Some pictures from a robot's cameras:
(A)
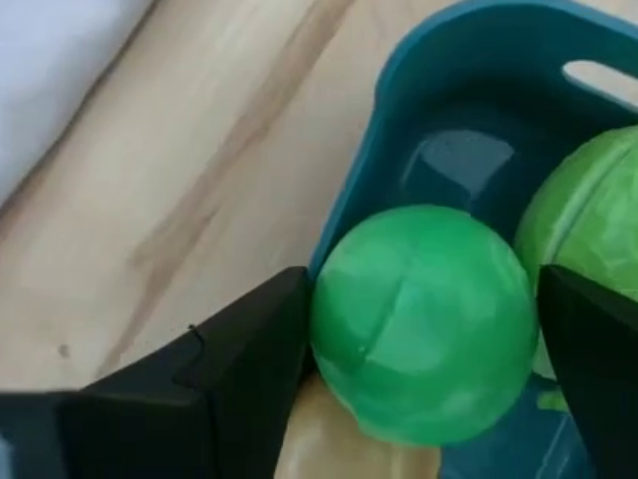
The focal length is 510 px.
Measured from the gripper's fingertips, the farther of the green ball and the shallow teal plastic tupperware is the shallow teal plastic tupperware.
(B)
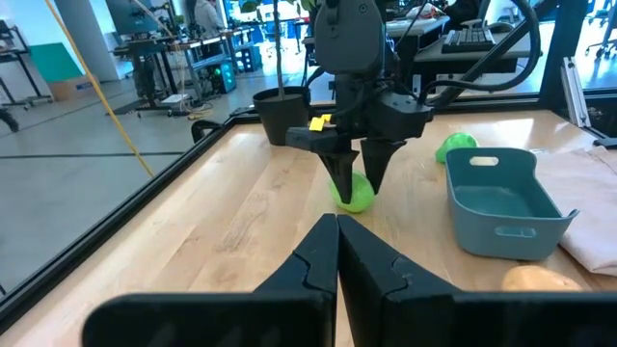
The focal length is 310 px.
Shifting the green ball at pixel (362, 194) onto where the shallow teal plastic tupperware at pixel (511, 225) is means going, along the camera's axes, 4.7in right, 0.9in down and 4.4in back.
